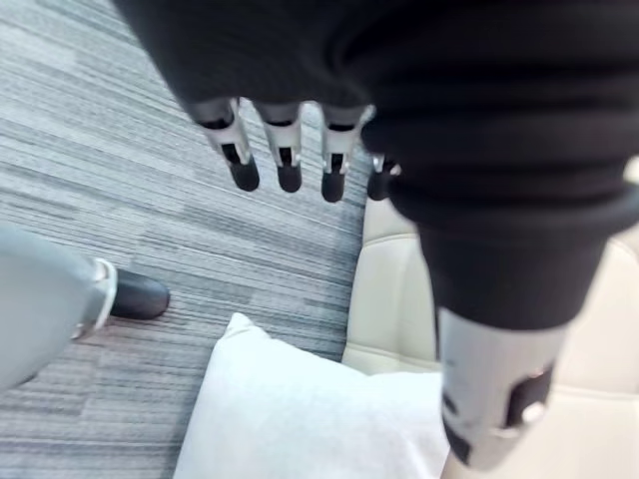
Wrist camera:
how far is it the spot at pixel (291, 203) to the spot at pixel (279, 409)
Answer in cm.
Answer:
37.1 centimetres
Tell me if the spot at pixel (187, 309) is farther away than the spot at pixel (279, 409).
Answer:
Yes
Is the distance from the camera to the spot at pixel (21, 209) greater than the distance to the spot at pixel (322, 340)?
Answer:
No
